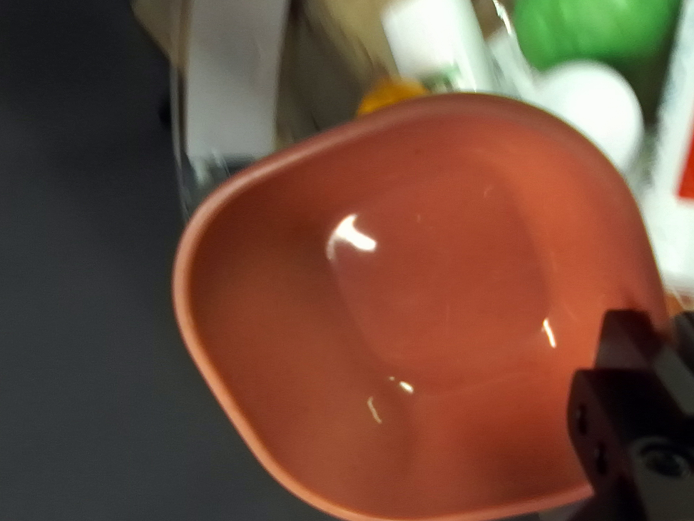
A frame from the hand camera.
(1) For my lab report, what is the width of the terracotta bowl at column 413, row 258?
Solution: roughly 93 millimetres
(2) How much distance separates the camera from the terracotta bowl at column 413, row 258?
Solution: Estimated at 186 millimetres.
